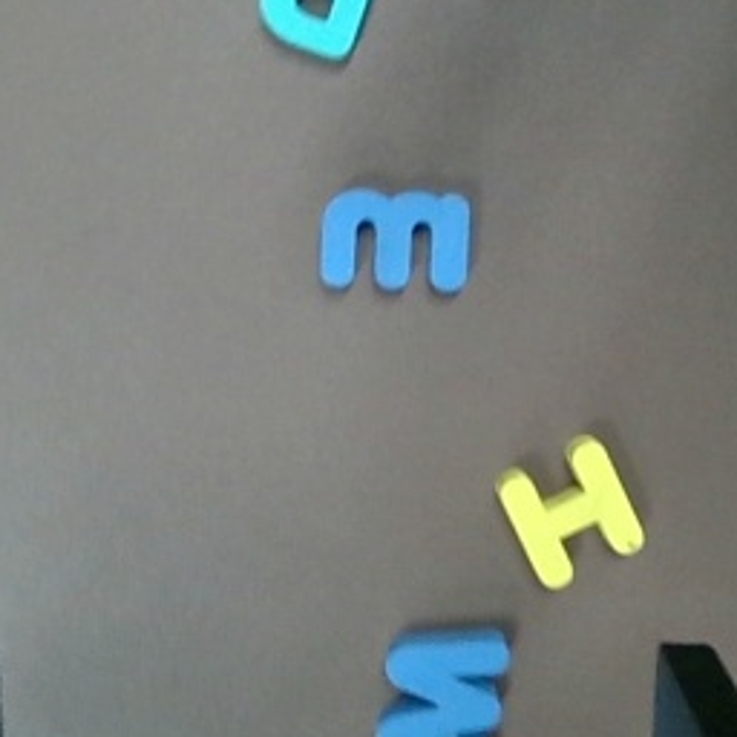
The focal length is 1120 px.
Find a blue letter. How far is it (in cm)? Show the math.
Position in the image: (352, 211)
Opposite edges: (394, 288), (397, 193)
Size in pixels = sqrt((397 - 394)^2 + (288 - 193)^2) = 95 px
Actual size: about 2.4 cm
Distance = focal length * actual size / size in pixels = 1120 * 2.4 / 95 = 28.3 cm
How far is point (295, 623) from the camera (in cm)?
29.2
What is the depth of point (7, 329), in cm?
28.1
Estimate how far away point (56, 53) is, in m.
0.275
